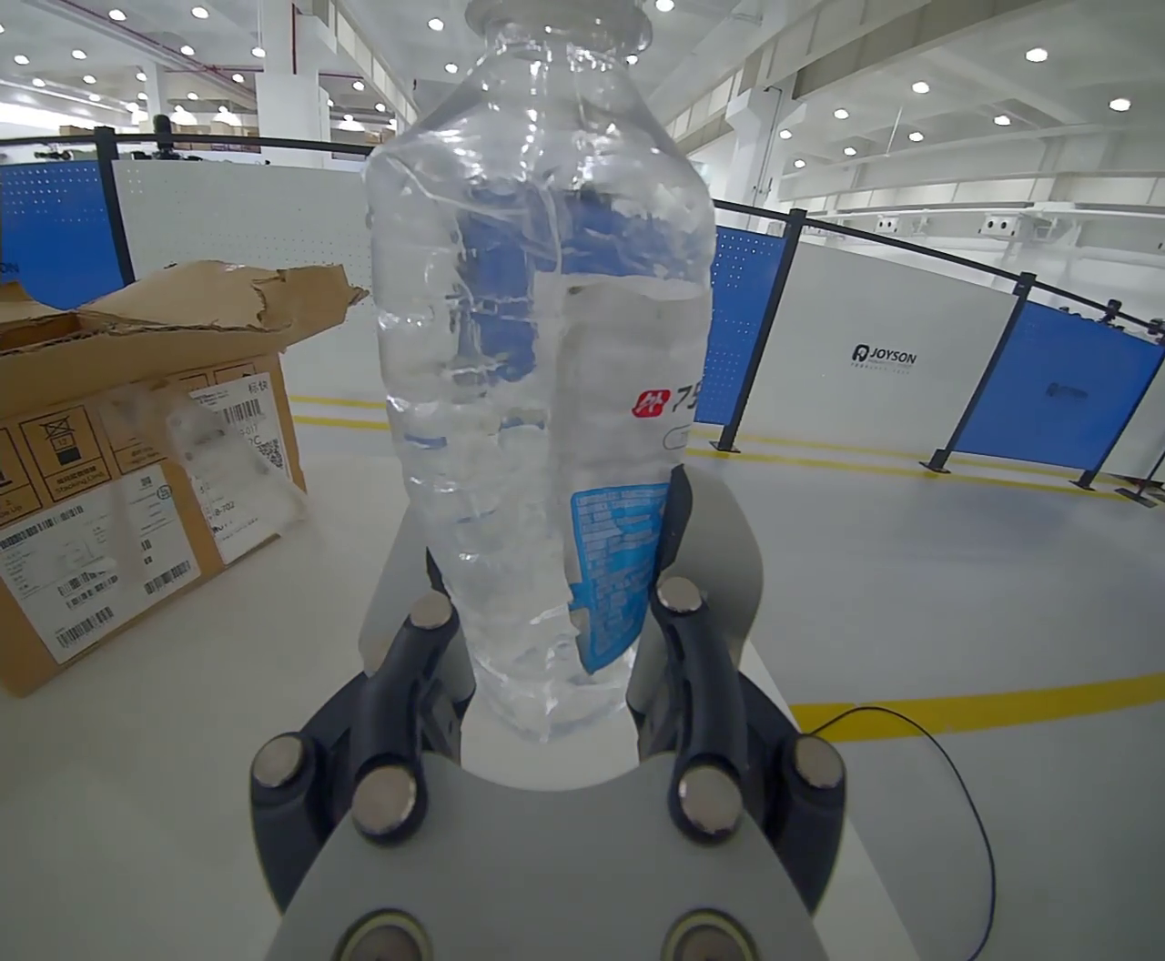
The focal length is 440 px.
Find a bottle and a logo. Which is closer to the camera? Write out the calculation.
Bottle: at (538, 300), depth ≈ 7.1 cm
Logo: at (882, 356), depth ≈ 222.0 cm
Compare the depths: 7.1 < 222.0
Closer to the camera: bottle
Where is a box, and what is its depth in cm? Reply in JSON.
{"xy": [144, 363], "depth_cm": 22.9}
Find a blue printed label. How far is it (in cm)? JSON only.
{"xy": [615, 546], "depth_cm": 9.4}
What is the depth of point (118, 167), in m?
1.493
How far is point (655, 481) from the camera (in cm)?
9.2
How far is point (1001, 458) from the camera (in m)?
2.618
